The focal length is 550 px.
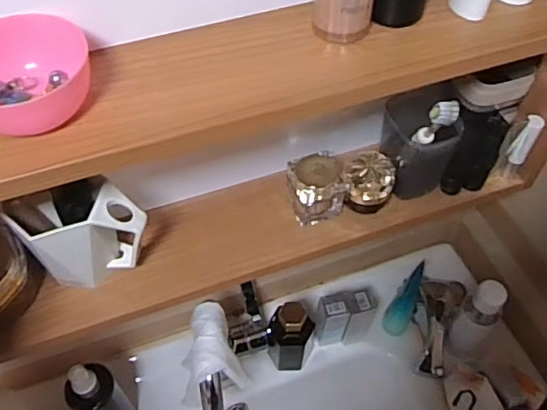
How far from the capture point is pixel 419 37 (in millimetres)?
411

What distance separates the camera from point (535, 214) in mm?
722

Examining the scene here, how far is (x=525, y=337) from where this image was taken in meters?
0.81

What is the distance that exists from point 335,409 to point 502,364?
25.2cm

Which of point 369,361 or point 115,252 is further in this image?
point 369,361

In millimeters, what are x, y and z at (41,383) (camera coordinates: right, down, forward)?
(-307, 237, 730)

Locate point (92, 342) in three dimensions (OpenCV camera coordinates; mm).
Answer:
(-249, 189, 759)

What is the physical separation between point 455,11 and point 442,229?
524mm

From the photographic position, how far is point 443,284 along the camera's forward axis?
2.866 feet

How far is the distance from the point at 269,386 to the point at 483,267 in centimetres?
37.9

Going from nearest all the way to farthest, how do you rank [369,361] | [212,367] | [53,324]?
[53,324], [212,367], [369,361]

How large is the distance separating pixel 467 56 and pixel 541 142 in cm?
19.6

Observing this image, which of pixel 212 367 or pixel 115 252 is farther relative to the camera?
pixel 212 367

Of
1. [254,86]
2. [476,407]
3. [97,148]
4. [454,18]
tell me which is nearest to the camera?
[97,148]

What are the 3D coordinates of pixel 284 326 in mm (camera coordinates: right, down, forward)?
(13, 154, 701)

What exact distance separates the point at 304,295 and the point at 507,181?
14.96 inches

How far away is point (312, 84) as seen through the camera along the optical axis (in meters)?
0.38

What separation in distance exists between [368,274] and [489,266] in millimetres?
186

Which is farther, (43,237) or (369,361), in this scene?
(369,361)

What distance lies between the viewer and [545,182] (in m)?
0.69

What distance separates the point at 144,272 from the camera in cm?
51.1

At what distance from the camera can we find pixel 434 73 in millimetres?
393

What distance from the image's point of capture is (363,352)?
83.4 cm
